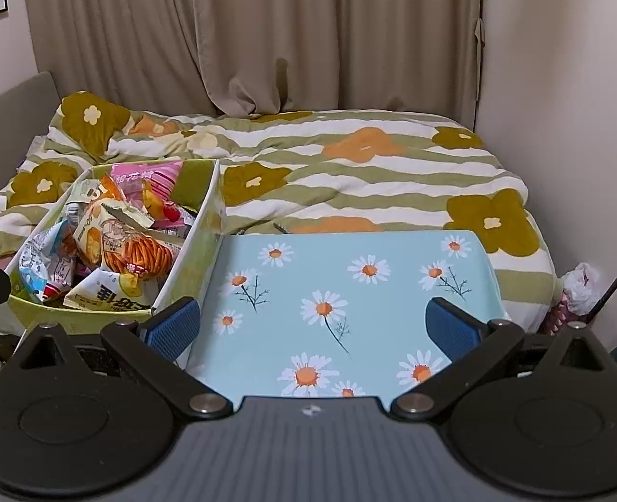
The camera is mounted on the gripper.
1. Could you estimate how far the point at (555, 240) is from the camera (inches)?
37.1
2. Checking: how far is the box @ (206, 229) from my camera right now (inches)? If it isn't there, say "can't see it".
17.1
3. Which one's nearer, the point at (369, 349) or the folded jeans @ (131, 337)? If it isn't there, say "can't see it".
can't see it
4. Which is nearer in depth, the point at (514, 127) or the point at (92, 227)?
point at (92, 227)
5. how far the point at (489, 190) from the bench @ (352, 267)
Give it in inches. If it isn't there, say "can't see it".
25.2
